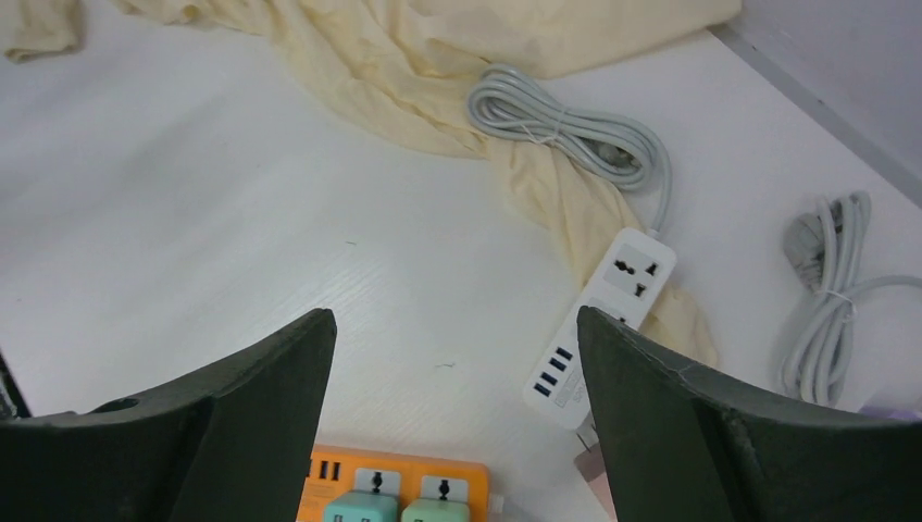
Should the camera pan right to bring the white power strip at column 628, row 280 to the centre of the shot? yes
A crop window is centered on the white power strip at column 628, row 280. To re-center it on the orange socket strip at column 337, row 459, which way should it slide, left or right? left
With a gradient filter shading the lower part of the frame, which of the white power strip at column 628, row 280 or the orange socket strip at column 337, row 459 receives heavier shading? the orange socket strip
